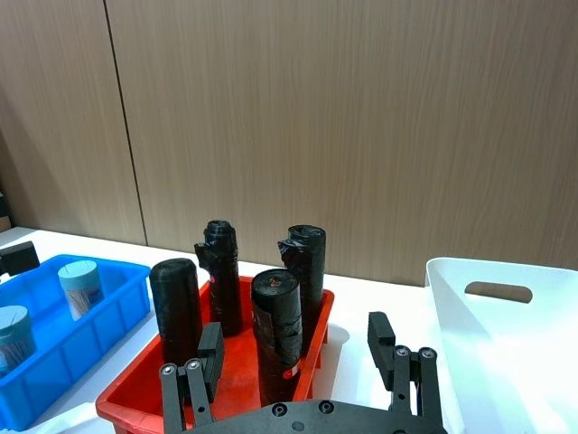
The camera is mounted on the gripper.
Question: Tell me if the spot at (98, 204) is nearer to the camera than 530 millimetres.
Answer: No.

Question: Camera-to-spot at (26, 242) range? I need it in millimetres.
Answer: 235 millimetres.

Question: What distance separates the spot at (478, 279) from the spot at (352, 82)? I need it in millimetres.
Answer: 324 millimetres.

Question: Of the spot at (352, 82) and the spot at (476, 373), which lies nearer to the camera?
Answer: The spot at (476, 373).

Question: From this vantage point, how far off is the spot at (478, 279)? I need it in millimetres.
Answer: 454 millimetres.

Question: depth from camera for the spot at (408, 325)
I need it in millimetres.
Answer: 515 millimetres.

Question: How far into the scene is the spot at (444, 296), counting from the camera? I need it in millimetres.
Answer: 467 millimetres.

